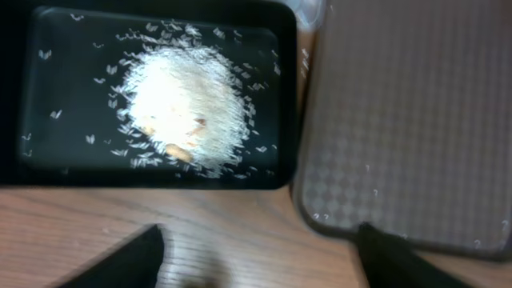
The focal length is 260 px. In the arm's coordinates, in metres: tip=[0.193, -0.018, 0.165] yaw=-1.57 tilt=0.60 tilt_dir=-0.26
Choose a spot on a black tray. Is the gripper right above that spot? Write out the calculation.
Black tray: pixel (54, 159)
Where the gripper would land: (227, 197)
Error right in the image: about -0.166 m
Error up in the image: about 0.036 m
Image right, in the arm's axes = (cos(yaw), sin(yaw)) = (cos(-1.57), sin(-1.57)) = (0.001, -1.000)
Image up, in the arm's axes = (-sin(yaw), cos(yaw)) = (1.000, 0.001)
Move = error right * image right + error up * image up = -0.166 * (0.001, -1.000) + 0.036 * (1.000, 0.001) = (0.036, 0.166) m
New position = tip + move = (0.193, -0.018) + (0.036, 0.166) = (0.229, 0.148) m
Distance to move = sqrt(0.036^2 + 0.166^2) = 0.170 m
Lined up (within 0.02 m)? 0.170 >= 0.02, so no
